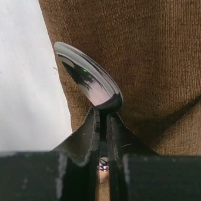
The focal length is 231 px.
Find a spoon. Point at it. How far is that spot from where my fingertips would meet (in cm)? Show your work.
Where the fingertips would meet: pixel (104, 112), depth ≈ 14.9 cm
Spoon: pixel (87, 82), depth ≈ 12.7 cm
Ahead = object depth - fingertip depth = 12.7 - 14.9 = -2.2 cm
Right of the fingertips ≈ -0.9 cm
Down from the fingertips ≈ -1.9 cm
Distance = √(ahead² + right² + down²) = √((-2.2)² + (-0.9)² + (-1.9)²) = 3.0 cm
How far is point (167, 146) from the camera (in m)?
0.139
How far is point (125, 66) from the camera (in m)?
0.127
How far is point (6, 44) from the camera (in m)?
0.155
